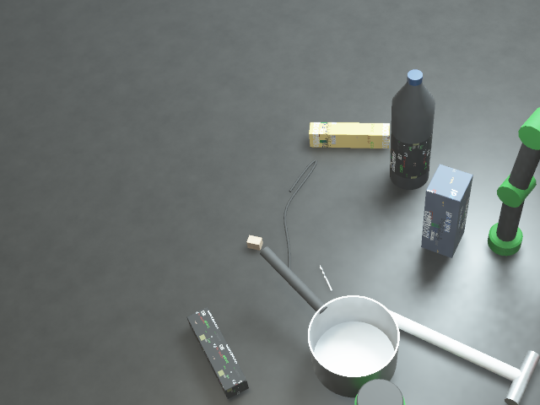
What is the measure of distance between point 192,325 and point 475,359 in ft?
1.81

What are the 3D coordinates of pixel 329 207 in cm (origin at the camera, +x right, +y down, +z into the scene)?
(13.3, 1.2, 181.0)

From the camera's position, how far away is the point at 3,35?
2.30m

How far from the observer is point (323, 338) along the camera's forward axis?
160.8 cm

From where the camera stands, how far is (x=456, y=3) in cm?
218.9

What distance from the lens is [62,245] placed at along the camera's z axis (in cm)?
182.0

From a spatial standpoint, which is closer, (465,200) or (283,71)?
(465,200)

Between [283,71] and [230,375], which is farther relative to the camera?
[283,71]

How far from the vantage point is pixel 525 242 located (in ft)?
5.59

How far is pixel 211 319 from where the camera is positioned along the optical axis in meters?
1.62

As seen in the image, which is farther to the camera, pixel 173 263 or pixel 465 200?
pixel 173 263

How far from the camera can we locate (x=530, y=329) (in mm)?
1581

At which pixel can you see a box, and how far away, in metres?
(218, 353), 1.573 metres

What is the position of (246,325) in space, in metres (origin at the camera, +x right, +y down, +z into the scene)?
(-0.047, 0.250, 1.648)

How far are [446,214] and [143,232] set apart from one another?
672mm

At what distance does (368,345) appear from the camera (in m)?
1.59

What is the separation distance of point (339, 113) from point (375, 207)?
301 millimetres

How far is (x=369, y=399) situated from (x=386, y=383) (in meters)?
0.04
